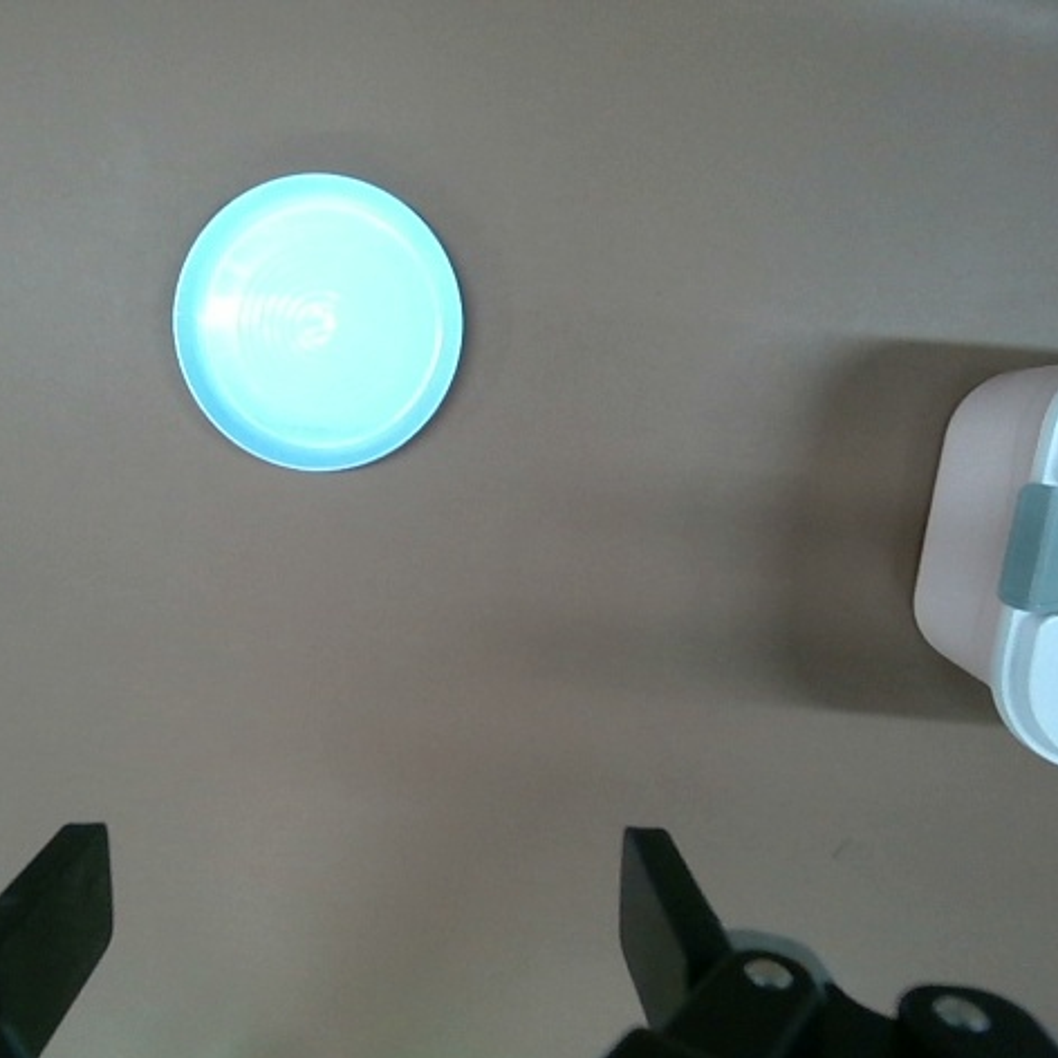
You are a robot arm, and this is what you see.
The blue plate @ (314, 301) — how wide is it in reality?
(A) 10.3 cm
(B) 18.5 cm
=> B
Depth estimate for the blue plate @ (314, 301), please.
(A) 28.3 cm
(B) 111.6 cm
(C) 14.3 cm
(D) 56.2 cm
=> D
